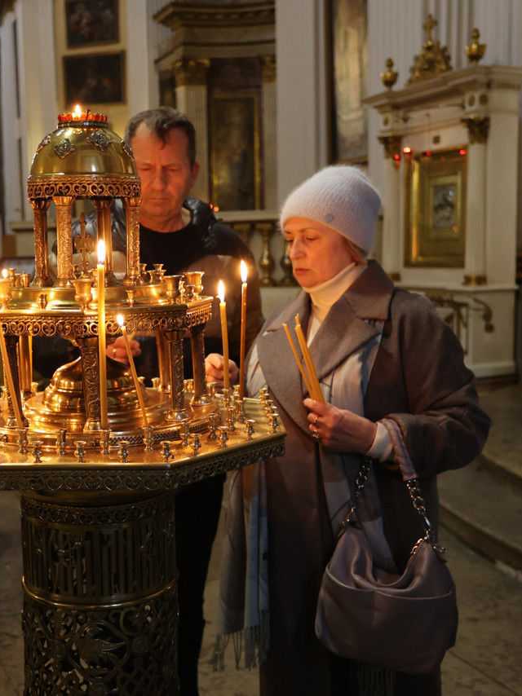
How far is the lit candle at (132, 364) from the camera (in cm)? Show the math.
Endpoints: (119, 314), (148, 425)
Actual size ≈ 22.1 cm
Size in pixels = √((148 − 119)² + (425 − 314)²) = 115 px
Focal length ≈ 870 px
Depth = focal length × actual size ÷ size in pixels = 870 × 22.1 ÷ 115 = 167.2 cm
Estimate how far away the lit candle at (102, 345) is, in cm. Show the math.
Endpoints: (102, 238), (101, 428)
Actual size ≈ 35.2 cm
Size in pixels = √((102 − 101)² + (428 − 238)²) = 190 px
Depth = focal length × actual size ÷ size in pixels = 870 × 35.2 ÷ 190 = 161.2 cm
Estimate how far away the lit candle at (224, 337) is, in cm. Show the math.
Endpoints: (220, 281), (226, 389)
Actual size ≈ 24.0 cm
Size in pixels = √((226 − 220)² + (389 − 281)²) = 108 px
Depth = focal length × actual size ÷ size in pixels = 870 × 24.0 ÷ 108 = 193.3 cm
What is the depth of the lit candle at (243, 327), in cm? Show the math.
Endpoints: (244, 260), (244, 393)
Actual size ≈ 29.1 cm
Size in pixels = 393 − 260 = 133 px
Depth = focal length × actual size ÷ size in pixels = 870 × 29.1 ÷ 133 = 190.4 cm
